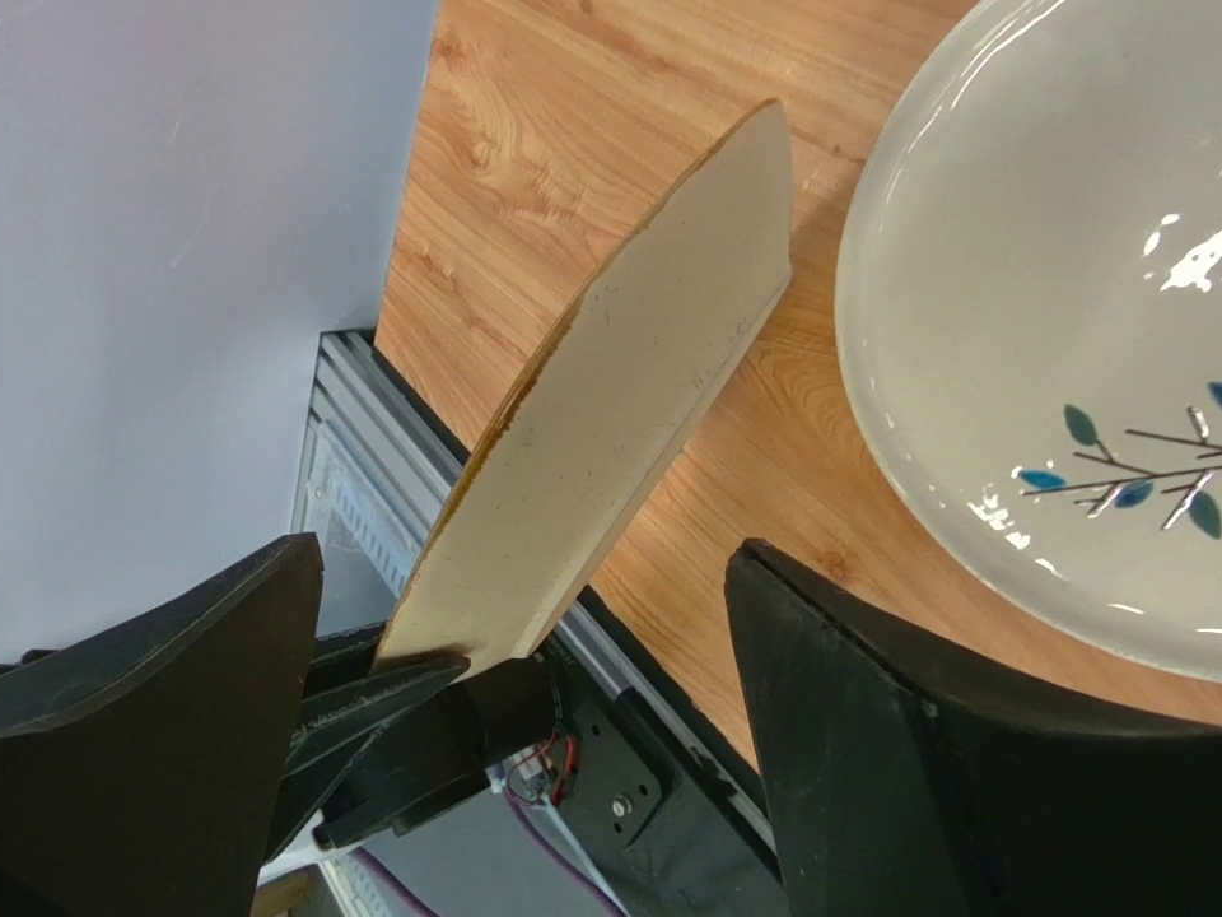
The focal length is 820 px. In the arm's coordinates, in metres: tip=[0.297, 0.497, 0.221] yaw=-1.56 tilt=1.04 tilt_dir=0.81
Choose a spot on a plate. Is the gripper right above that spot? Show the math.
Plate: pixel (1095, 252)
Spot straight below the gripper: (977, 416)
Gap right in the picture ≈ 0.027 m
Gap up in the picture ≈ 0.052 m
Picture right, in the arm's axes = (cos(yaw), sin(yaw)) = (cos(-1.56), sin(-1.56)) = (0.011, -1.000)
Picture up, in the arm's axes = (-sin(yaw), cos(yaw)) = (1.000, 0.011)
Move = gap right × picture right + gap up × picture up = 0.027 × (0.011, -1.000) + 0.052 × (1.000, 0.011) = (0.052, -0.026) m
New position = tip + move = (0.297, 0.497) + (0.052, -0.026) = (0.349, 0.471) m
Length of the move = √(0.052² + (-0.026)²) = 0.058 m
Lined up (within 0.02 m)? 0.058 ≥ 0.02, so no
